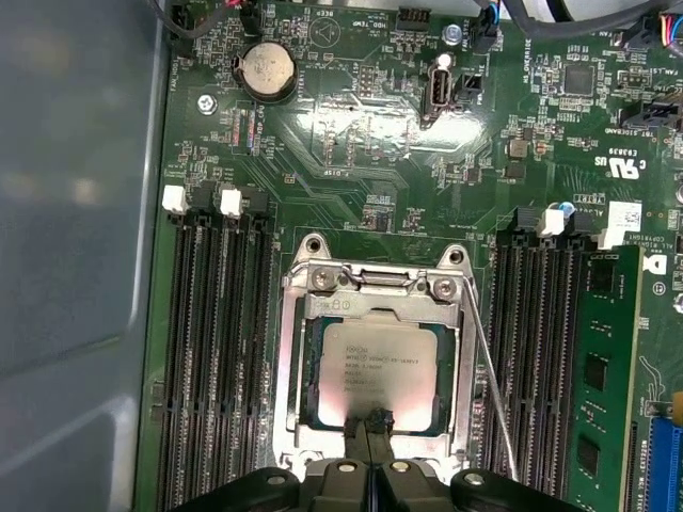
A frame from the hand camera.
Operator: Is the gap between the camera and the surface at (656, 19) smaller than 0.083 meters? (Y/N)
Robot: N
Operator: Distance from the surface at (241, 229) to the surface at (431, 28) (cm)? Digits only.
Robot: 11.0
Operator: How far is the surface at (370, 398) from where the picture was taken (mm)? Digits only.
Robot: 158
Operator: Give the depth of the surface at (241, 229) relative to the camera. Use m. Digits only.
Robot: 0.161
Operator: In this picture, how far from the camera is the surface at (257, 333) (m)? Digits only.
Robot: 0.165
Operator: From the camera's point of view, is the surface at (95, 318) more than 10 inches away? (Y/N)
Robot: N
